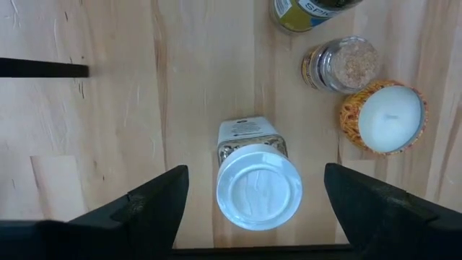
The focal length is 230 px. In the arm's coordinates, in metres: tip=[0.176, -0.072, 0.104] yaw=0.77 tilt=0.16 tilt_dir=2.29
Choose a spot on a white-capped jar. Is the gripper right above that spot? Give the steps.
White-capped jar: at (258, 180)
Spot straight below the gripper: (253, 169)
Gap right in the image ≈ 0.003 m
Gap up in the image ≈ -0.006 m
Image right, in the arm's axes = (cos(yaw), sin(yaw)) = (cos(0.77), sin(0.77)) = (0.718, 0.696)
Image up, in the arm's axes = (-sin(yaw), cos(yaw)) = (-0.696, 0.718)
Move = gap right × image right + gap up × image up = 0.003 × (0.718, 0.696) + (-0.006) × (-0.696, 0.718) = (0.006, -0.002) m
Target = tip + move = (0.176, -0.072) + (0.006, -0.002) = (0.182, -0.074) m
Length of the move = √(0.006² + (-0.002)²) = 0.006 m
Lined up (within 0.02 m)? 0.006 < 0.02, so yes
